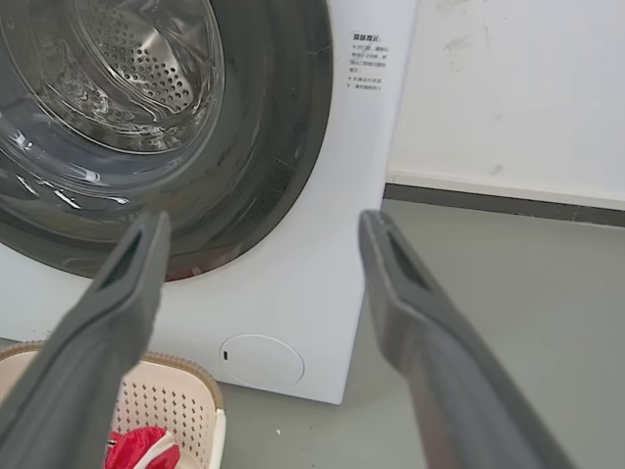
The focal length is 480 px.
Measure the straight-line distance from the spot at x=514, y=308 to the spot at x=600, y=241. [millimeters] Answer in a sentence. The distance separating the spot at x=514, y=308 and the spot at x=600, y=241 is roughly 339mm.
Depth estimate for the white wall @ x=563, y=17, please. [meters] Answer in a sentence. The white wall @ x=563, y=17 appears at a camera distance of 0.911m.
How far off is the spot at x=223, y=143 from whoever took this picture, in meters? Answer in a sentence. Seen from the camera, the spot at x=223, y=143 lies at a depth of 0.453m.
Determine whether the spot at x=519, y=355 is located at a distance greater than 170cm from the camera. no
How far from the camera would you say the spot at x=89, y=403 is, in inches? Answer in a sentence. The range from the camera to the spot at x=89, y=403 is 2.8in.
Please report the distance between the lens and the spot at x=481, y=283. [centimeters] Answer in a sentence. The spot at x=481, y=283 is at a depth of 96.9cm.
